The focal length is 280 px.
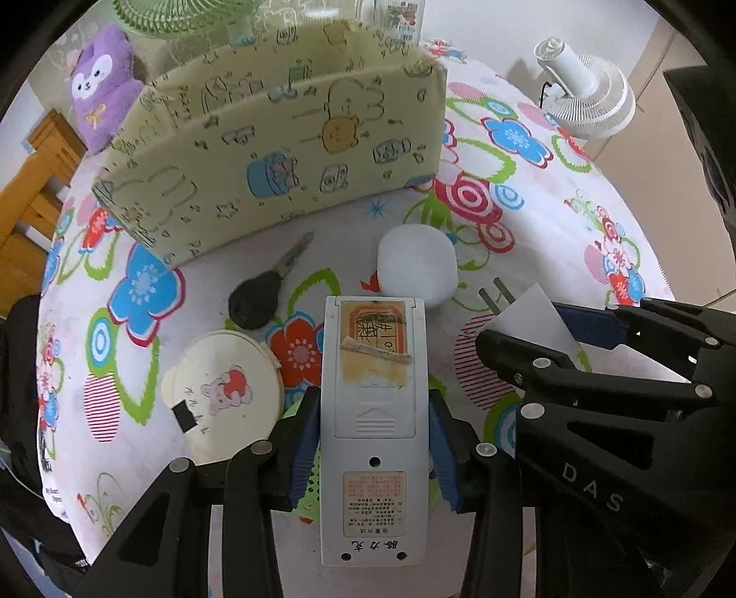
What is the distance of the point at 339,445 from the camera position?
4.03 inches

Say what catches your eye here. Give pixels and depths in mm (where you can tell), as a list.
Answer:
- white fan [589, 96]
- cream round compact [224, 390]: 139 mm
- pale yellow fabric box [276, 152]: 118 mm
- grey remote control [372, 413]: 106 mm
- purple plush toy [100, 87]
- black-headed key [261, 293]: 162 mm

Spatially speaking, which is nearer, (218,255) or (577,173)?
(218,255)

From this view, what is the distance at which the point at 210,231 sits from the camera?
15.0 centimetres

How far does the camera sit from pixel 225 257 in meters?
0.171

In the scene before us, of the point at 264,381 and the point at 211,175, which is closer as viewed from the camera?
the point at 211,175

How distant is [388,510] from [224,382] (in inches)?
4.27

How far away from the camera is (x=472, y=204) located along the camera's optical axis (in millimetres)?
191

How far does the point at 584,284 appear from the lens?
0.581 ft

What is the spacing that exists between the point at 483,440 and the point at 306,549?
0.124 metres

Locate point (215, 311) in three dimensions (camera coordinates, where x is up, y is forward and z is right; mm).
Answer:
(6, 161, -99)

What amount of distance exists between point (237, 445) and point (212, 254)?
0.128 metres

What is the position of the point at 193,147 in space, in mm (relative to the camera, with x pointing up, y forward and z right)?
(79, 92, -81)

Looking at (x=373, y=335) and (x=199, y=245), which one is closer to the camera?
(x=373, y=335)

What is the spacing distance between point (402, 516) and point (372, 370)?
62mm

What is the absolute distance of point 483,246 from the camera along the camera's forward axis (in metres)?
0.180

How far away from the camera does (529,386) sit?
0.280ft

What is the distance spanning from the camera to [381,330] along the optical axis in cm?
11.8
